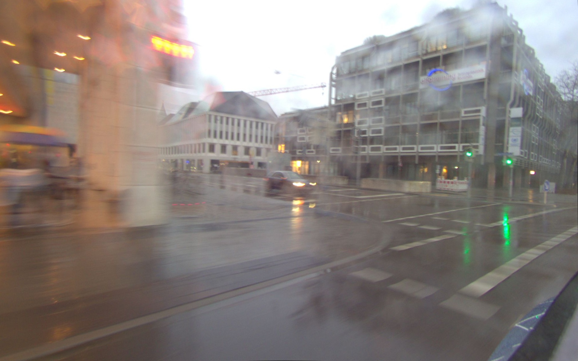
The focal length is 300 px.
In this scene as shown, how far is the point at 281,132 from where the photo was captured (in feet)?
208

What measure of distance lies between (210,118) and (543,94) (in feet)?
196

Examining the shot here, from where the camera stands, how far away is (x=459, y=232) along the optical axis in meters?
8.13

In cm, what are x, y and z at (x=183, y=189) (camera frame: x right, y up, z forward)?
(-606, -72, 1779)

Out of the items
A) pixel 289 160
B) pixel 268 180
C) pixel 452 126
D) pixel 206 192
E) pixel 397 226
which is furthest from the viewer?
pixel 289 160

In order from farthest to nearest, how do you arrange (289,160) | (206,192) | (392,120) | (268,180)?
(289,160) → (392,120) → (268,180) → (206,192)

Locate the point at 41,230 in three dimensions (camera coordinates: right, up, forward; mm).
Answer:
(-5050, -1071, 6208)

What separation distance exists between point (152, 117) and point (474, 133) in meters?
46.6

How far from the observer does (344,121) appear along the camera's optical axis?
4958cm

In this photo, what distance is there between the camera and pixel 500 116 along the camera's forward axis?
3405 centimetres

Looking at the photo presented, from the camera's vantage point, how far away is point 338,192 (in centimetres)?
2003

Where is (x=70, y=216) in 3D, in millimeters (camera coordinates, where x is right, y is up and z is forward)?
(-5749, -1029, 8023)

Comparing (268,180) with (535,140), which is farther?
(535,140)

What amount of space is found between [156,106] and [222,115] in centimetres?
6313

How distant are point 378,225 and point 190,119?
237ft

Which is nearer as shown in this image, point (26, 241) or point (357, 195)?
point (26, 241)

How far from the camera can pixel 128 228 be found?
6.96 metres

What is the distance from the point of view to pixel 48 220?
6847 mm

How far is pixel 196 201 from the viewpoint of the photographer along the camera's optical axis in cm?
1316

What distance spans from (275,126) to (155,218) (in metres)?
71.7

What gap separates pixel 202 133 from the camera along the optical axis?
68491mm

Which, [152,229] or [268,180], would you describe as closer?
[152,229]

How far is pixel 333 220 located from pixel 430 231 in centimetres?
280
